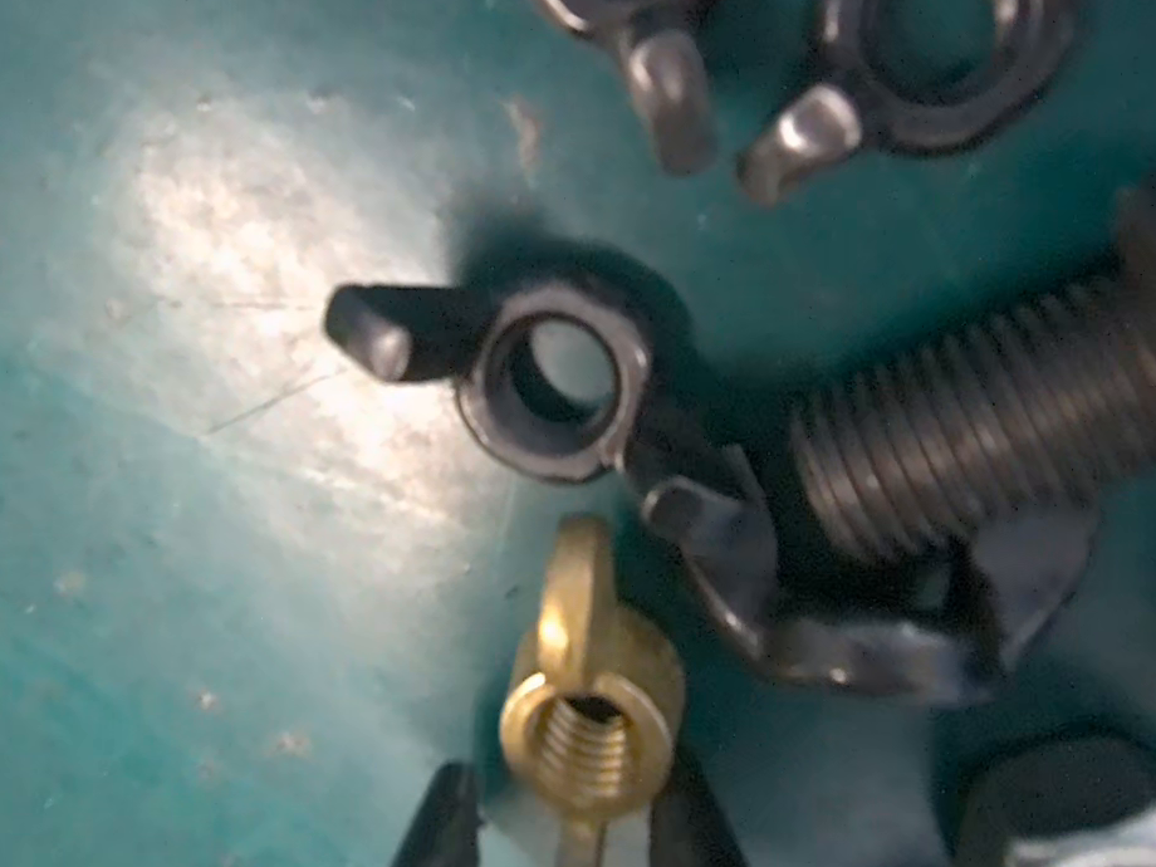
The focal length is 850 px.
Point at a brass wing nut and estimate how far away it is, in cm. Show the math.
Pixel: (597, 681)
Opposite edges: (507, 760), (652, 801)
Span in the image = sqrt((652 - 507)^2 + (801 - 760)^2) = 151 px
Actual span ≈ 1.5 cm
Depth = focal length * actual span / span in the image = 850 * 1.5 / 151 = 8.4 cm
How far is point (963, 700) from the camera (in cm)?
7.8
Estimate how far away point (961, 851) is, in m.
0.09
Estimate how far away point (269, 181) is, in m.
0.09
